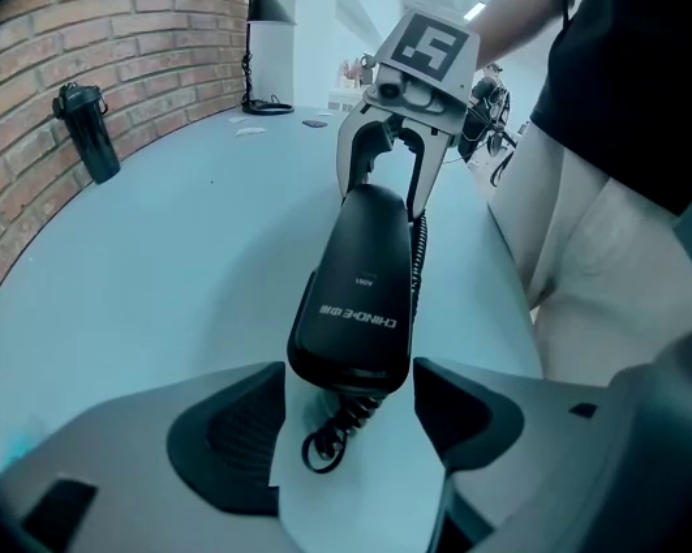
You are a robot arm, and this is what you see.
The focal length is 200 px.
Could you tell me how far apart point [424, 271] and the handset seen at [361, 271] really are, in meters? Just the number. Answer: 0.110
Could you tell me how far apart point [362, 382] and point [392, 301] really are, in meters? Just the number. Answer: 0.035
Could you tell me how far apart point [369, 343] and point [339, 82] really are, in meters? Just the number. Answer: 2.121
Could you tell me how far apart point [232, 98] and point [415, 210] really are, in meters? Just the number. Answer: 0.842
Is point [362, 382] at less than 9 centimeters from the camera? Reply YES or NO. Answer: YES
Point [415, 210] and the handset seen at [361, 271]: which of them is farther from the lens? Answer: point [415, 210]
